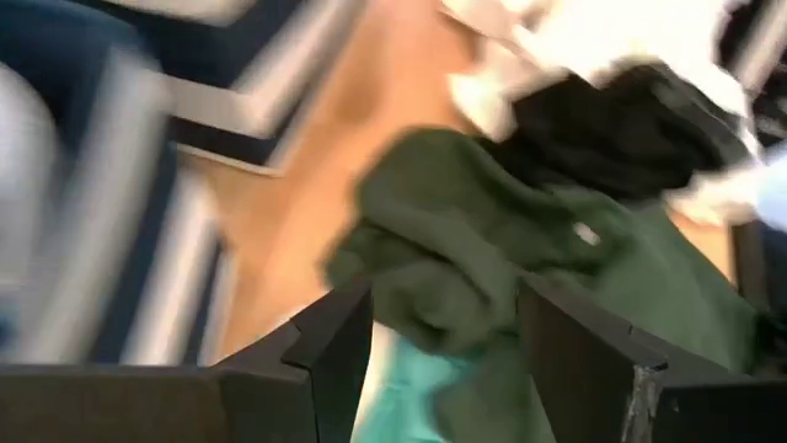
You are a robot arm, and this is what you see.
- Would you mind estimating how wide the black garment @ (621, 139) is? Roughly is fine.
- About 12 cm
